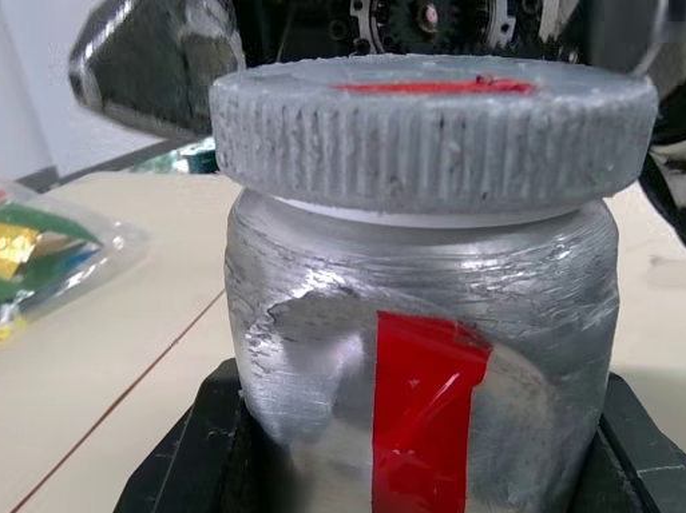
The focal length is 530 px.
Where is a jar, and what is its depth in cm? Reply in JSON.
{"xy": [421, 401], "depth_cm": 5.8}
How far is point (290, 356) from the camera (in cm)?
6.2
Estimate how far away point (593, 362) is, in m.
0.062
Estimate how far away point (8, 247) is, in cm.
36.8
